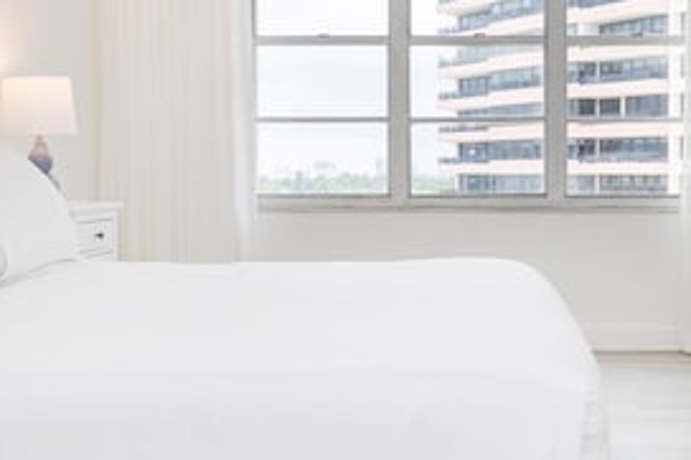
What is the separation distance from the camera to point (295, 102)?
552 centimetres

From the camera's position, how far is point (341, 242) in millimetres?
5408

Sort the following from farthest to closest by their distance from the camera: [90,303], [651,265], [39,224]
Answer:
[651,265] > [39,224] > [90,303]

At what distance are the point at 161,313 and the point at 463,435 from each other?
903 millimetres

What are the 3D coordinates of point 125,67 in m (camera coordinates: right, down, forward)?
(-1.13, -0.85, 5.30)

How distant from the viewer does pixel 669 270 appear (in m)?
5.20

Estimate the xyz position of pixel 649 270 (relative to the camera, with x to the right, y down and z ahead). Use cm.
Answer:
(163, 22, 522)

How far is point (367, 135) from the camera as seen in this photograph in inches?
217

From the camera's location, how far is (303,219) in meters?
5.42

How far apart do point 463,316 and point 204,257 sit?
315cm

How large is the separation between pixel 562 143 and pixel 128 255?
7.81 feet

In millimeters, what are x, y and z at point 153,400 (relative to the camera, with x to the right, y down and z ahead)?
(-349, 312, 1878)

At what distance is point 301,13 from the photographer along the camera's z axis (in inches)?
216

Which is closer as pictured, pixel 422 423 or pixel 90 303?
pixel 422 423

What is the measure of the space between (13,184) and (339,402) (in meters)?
1.84

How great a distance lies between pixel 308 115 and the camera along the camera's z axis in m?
5.51

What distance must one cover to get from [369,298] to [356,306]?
114 millimetres

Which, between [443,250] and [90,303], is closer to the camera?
[90,303]

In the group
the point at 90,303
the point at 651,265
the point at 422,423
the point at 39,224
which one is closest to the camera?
the point at 422,423

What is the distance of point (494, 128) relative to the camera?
541 cm

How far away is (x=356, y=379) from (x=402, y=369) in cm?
9

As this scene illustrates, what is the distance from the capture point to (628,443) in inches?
135

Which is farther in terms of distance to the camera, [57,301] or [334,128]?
[334,128]
